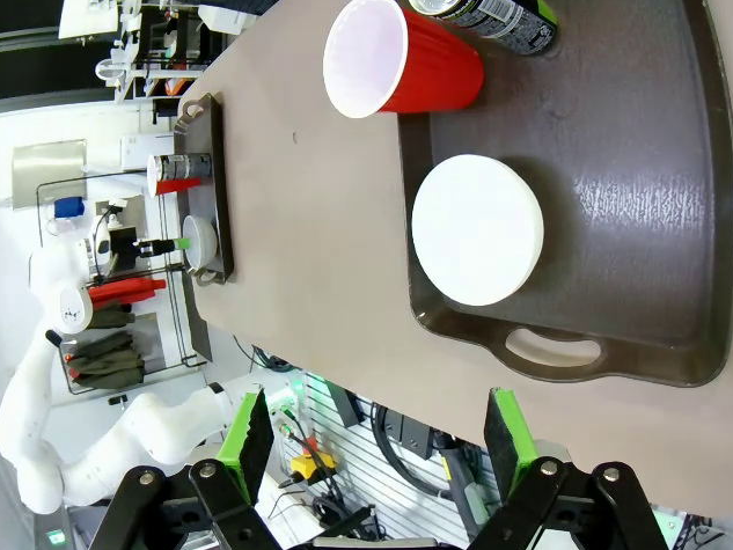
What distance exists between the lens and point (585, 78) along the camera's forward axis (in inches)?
10.15

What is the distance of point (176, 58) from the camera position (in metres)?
2.498

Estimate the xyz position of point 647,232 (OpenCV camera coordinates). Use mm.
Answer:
(196, -31, 247)

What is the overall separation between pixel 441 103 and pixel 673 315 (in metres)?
0.240

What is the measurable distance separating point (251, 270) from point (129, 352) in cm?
365.3

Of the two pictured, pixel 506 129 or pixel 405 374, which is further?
pixel 405 374

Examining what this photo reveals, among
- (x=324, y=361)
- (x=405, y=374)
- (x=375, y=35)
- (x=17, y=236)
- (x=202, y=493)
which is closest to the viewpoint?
(x=202, y=493)

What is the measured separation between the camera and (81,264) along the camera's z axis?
2.210 feet

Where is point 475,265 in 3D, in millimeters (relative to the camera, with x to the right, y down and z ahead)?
(81, -7, 308)

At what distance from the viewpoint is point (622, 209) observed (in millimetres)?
259

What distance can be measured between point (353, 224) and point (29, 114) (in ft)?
14.822

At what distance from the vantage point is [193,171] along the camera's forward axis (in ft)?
2.520

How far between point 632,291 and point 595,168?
9.3 centimetres

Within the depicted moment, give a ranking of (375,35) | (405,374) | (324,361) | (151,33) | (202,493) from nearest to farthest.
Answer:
1. (202,493)
2. (375,35)
3. (405,374)
4. (324,361)
5. (151,33)

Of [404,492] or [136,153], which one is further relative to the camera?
[136,153]

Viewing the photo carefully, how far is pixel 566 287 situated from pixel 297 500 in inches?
41.09

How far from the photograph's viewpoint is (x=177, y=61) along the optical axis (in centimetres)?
253.9

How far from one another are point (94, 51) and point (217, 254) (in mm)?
4224

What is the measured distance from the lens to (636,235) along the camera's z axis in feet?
0.833

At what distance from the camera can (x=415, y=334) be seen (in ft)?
1.486

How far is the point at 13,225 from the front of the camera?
306.7 centimetres

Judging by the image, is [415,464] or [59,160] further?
[59,160]

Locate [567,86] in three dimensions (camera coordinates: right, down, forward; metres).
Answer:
(0.151, -0.143, 0.270)
